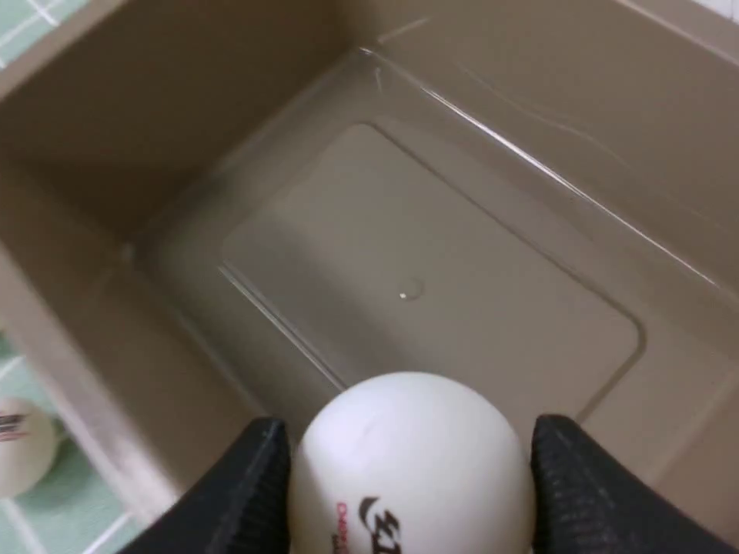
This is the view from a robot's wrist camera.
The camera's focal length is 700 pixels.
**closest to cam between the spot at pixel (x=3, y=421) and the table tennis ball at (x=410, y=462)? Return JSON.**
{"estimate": "table tennis ball at (x=410, y=462)"}

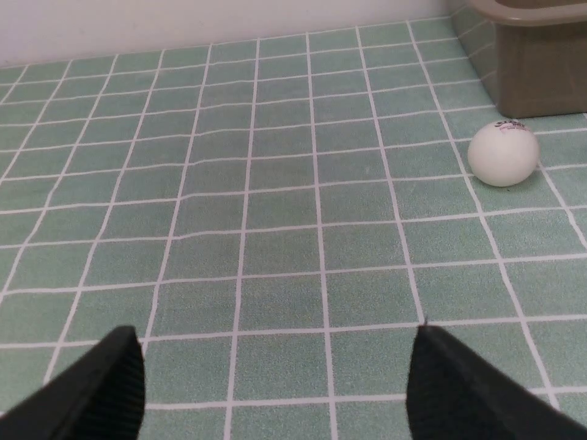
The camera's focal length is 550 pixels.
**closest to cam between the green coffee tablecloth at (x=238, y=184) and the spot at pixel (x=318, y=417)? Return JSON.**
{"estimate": "spot at pixel (x=318, y=417)"}

